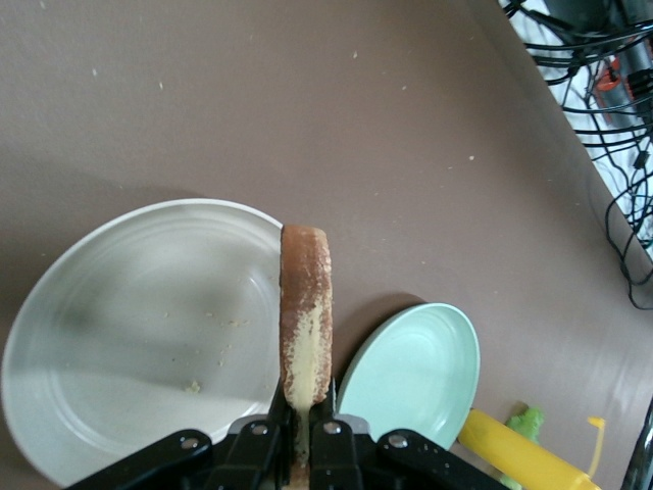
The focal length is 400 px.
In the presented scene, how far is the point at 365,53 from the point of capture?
320 millimetres

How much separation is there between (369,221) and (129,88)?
20.9 centimetres

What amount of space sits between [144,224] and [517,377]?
0.55 m

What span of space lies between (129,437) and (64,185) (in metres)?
0.16

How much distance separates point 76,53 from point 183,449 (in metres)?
0.22

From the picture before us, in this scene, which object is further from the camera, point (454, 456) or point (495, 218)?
point (495, 218)

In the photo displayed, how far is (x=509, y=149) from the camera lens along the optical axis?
18.09 inches

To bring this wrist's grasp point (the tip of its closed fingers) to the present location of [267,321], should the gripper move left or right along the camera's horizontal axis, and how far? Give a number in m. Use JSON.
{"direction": "left", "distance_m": 0.036}

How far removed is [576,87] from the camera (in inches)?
20.83

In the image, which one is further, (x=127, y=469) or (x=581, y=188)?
(x=581, y=188)

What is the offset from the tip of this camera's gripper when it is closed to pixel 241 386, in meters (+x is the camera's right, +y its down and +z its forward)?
(-0.056, 0.040, 0.129)

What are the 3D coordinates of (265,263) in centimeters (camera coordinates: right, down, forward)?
(-4.7, 1.1, 28.9)

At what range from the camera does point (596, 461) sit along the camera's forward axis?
2.771 feet

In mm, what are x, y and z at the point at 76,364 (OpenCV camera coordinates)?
(-147, 67, 227)

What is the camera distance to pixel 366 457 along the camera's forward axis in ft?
0.36

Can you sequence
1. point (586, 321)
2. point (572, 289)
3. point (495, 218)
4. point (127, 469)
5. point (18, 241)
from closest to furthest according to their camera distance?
point (127, 469)
point (18, 241)
point (495, 218)
point (572, 289)
point (586, 321)

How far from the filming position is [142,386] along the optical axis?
25.3 cm

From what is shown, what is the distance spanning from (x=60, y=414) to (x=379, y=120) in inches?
12.05

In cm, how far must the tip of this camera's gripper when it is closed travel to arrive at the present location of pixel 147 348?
13.7

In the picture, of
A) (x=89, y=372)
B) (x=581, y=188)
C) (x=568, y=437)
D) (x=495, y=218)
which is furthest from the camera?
(x=568, y=437)

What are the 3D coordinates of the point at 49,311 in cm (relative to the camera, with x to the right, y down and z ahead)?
(-15.1, 3.4, 21.2)

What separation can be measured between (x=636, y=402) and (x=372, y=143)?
41.23 inches

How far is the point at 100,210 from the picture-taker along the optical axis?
23.1 centimetres

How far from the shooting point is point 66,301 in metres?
0.22

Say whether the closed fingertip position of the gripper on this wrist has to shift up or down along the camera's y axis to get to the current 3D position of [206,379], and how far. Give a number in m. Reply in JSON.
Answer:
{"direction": "down", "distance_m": 0.029}

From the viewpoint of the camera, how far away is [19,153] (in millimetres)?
206

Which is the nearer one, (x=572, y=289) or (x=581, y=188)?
(x=581, y=188)
